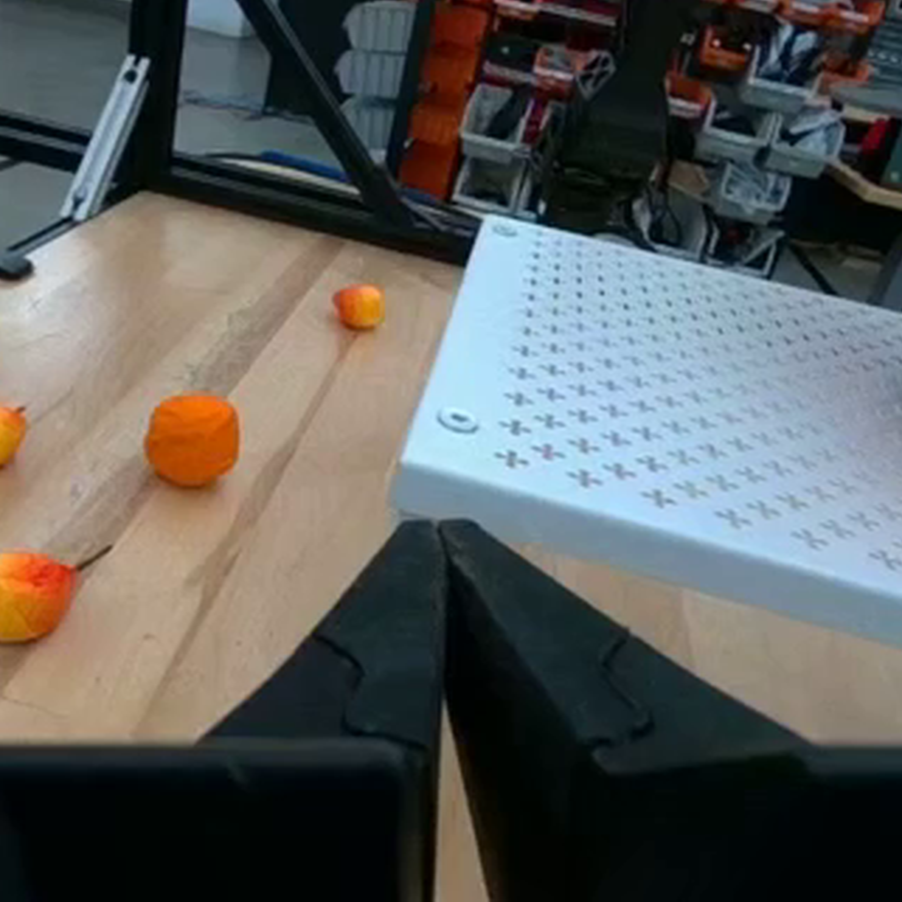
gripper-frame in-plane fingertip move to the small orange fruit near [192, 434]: Left by 7.7 cm / down by 9.5 cm
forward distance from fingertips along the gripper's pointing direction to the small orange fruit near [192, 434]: 26.5 cm
